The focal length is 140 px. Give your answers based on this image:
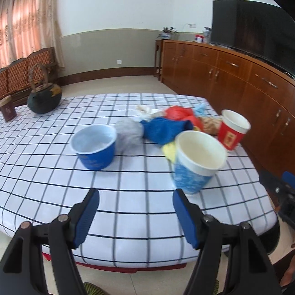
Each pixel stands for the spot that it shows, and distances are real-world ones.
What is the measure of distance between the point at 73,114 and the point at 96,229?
356 millimetres

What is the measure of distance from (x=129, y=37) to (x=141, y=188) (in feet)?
8.680

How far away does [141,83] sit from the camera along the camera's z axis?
2.132m

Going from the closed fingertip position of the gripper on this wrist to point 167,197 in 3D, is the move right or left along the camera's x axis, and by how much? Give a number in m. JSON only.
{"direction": "right", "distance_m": 0.046}

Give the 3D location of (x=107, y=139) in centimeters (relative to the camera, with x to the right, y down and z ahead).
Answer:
(-7.9, -1.6, 26.7)

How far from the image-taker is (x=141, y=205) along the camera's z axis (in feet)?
0.636

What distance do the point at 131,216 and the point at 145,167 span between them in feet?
0.314

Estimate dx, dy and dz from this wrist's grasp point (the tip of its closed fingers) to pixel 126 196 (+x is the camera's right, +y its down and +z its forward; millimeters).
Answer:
(-20, 34, 76)

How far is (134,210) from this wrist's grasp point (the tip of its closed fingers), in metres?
0.078

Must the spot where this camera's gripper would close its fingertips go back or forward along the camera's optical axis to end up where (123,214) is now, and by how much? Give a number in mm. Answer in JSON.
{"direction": "forward", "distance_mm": 53}

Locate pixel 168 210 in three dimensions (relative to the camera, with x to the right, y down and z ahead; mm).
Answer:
(33, 93, 189)

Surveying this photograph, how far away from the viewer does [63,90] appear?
1905 millimetres

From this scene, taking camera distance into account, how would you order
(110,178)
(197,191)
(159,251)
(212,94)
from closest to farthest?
(159,251), (197,191), (110,178), (212,94)

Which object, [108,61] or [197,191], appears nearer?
[197,191]

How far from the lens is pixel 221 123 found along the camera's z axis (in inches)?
11.06

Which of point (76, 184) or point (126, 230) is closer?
point (126, 230)

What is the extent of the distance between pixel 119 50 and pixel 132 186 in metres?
2.600

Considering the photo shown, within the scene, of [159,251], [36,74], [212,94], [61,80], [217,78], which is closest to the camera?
[159,251]

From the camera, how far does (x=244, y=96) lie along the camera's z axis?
32.69 inches

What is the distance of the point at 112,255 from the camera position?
0.136 m

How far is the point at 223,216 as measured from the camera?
0.180 metres

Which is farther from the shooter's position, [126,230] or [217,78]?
[217,78]

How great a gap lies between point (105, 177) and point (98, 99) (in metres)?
0.354

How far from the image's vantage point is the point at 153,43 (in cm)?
205.9

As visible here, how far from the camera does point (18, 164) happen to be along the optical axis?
0.726ft

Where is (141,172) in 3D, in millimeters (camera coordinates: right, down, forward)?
(-11, 43, 241)

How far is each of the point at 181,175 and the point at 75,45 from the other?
2666mm
